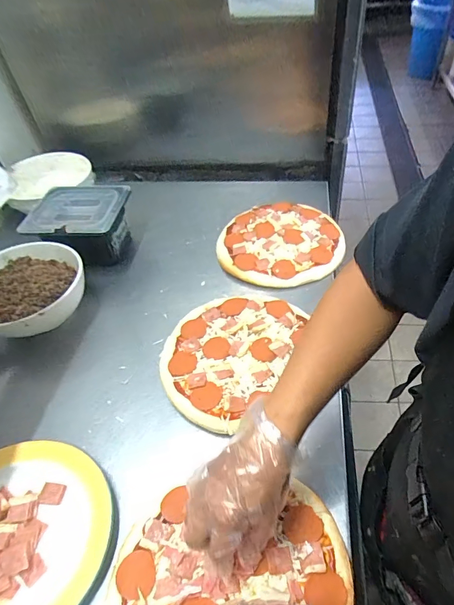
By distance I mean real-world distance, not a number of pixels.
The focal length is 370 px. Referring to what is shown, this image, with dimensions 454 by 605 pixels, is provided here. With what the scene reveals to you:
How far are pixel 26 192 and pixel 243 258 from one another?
51.2cm

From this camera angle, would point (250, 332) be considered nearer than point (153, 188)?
Yes

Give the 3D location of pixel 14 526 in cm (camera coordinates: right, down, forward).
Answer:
(-25.4, 27.7, 45.8)

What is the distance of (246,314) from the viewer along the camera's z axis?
2.102ft

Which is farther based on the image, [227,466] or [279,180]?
[279,180]

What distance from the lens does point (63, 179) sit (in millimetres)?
940

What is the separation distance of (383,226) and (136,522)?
444 mm

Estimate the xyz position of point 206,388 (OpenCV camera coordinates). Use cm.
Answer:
(-2.5, 13.1, 54.1)

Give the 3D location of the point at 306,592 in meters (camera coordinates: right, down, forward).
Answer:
(0.084, 0.308, 0.348)

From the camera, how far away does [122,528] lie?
440mm

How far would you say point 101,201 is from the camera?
0.82 metres

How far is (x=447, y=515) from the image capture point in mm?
242

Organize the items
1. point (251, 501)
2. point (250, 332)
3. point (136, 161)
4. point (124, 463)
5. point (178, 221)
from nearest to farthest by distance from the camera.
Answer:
point (251, 501) → point (124, 463) → point (250, 332) → point (178, 221) → point (136, 161)

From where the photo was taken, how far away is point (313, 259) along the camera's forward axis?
732mm

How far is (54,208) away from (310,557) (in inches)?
29.95

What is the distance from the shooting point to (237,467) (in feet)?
1.12

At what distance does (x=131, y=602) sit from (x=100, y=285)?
55.0 cm

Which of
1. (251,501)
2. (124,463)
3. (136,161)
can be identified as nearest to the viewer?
(251,501)

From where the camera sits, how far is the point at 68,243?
75.7 cm

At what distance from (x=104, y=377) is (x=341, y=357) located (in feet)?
1.33

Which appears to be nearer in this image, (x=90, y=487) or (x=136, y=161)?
(x=90, y=487)

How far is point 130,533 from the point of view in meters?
0.43

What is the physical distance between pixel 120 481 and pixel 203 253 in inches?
19.17
